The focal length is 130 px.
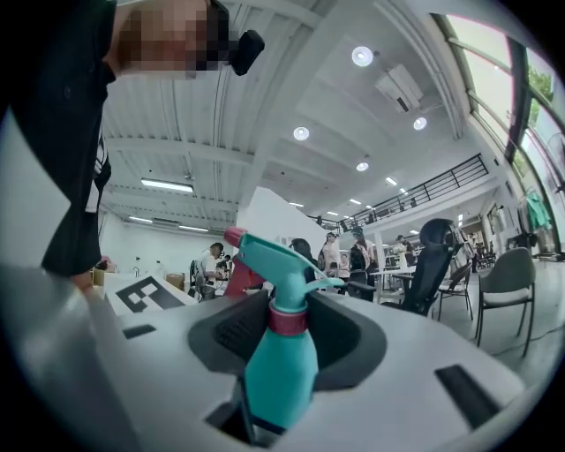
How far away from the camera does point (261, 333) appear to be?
0.089 m

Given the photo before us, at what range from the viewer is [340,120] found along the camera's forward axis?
9.710 feet

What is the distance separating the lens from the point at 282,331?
89mm

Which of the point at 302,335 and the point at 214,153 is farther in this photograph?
the point at 214,153

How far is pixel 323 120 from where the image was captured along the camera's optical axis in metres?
3.001

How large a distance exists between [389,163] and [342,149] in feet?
7.168

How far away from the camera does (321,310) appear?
0.082 meters

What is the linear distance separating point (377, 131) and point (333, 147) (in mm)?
1521

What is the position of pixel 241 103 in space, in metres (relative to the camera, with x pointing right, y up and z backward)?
(-0.560, 1.505, -1.270)

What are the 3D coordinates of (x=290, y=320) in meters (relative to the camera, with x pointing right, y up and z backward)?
(0.003, -0.074, -0.091)

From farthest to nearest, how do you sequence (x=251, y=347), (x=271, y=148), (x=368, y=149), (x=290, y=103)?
1. (x=368, y=149)
2. (x=271, y=148)
3. (x=290, y=103)
4. (x=251, y=347)

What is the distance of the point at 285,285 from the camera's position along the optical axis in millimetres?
99

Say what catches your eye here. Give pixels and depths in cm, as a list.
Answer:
- red collar (289, 320): 9.0 cm

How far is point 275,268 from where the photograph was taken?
0.335 ft

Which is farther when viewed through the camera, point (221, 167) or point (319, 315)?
point (221, 167)

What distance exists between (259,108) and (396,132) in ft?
14.740

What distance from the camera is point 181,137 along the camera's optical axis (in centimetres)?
150.8

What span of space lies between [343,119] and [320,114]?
67.8cm
